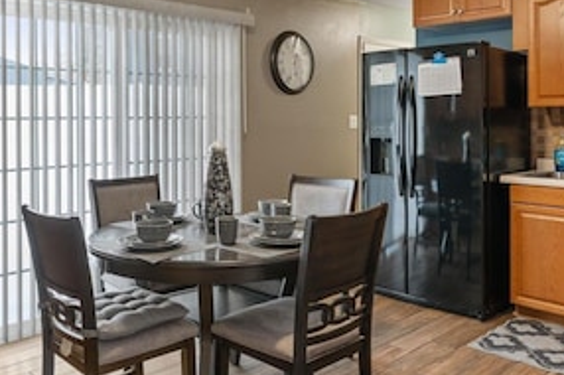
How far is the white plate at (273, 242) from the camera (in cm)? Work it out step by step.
Edge pixels: (251, 243), (302, 241)
Real span ≈ 19.7 cm
Span in the image = √((302 - 251)² + (243 - 241)²) = 51 px
Focal length ≈ 590 px
Distance = focal length · real span / span in the image = 590 · 19.7 / 51 = 227.9 cm
